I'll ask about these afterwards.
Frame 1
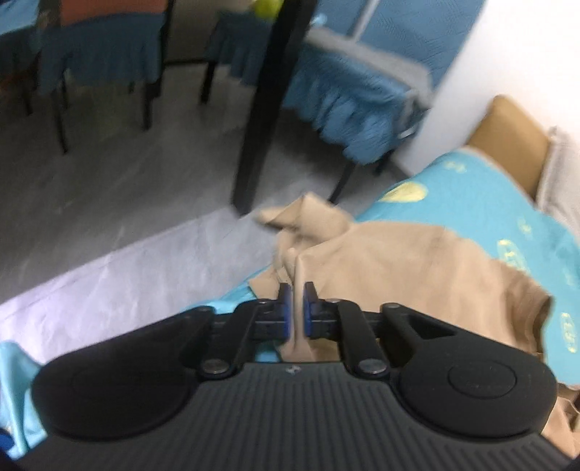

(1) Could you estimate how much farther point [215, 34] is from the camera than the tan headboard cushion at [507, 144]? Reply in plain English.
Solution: Just about 187 mm.
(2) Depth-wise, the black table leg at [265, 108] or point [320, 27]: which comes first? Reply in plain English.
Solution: I'd say the black table leg at [265, 108].
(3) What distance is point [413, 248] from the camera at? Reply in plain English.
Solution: I'd estimate 217 mm.
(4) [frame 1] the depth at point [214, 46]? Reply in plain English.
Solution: About 790 mm from the camera.
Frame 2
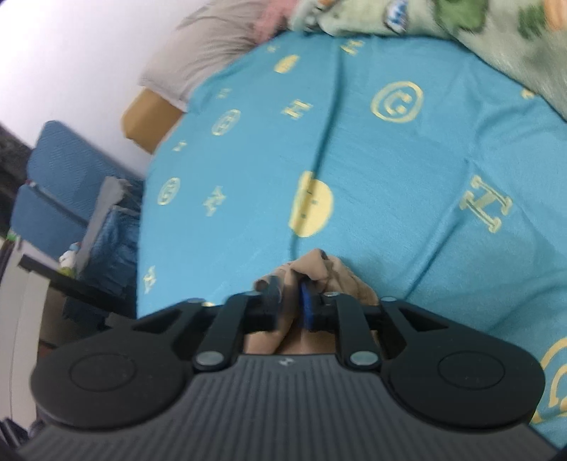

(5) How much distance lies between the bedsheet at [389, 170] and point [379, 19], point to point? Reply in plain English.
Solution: 302 mm
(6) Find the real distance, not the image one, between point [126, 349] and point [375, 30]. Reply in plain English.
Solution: ~511 mm
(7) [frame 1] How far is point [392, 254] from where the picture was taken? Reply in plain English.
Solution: I'd say 208 mm.
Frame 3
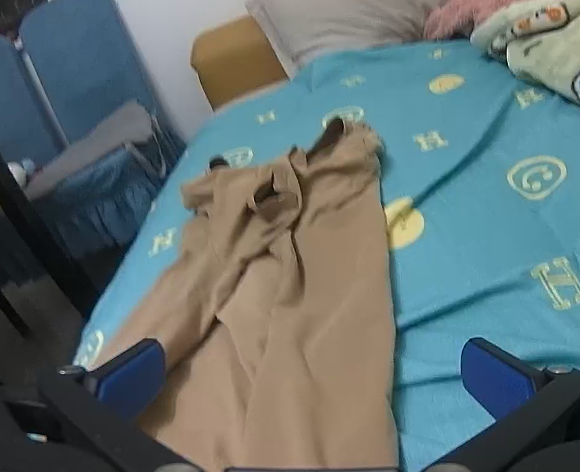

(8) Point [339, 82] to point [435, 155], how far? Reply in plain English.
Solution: Roughly 432 mm.
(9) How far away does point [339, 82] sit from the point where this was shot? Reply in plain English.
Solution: It's 922 mm away.
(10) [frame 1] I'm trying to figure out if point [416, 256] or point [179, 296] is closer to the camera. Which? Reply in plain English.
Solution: I'd say point [416, 256].
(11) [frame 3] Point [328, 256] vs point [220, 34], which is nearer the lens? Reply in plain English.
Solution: Point [328, 256], it seems.
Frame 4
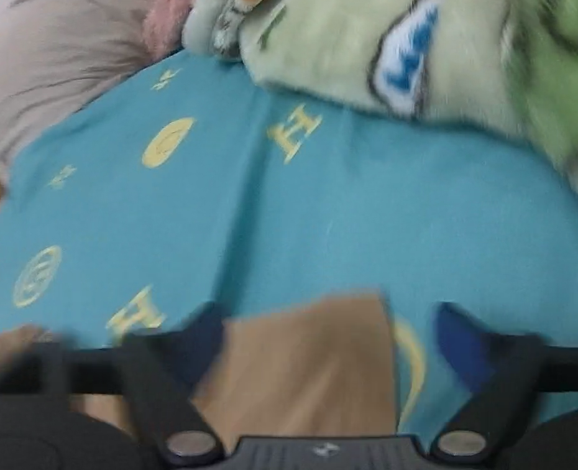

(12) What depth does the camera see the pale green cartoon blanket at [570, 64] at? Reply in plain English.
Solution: 141 mm from the camera.
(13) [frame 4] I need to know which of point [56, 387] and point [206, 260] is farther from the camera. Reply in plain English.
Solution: Point [206, 260] is further.
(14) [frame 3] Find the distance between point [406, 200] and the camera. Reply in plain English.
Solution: The camera is 482 mm from point [406, 200].
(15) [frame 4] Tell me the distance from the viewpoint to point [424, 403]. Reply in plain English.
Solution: Somewhere near 182 mm.
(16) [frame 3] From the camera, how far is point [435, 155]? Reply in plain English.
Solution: 559 mm, roughly.
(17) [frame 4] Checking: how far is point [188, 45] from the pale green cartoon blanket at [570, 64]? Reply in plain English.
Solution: Looks like 412 mm.
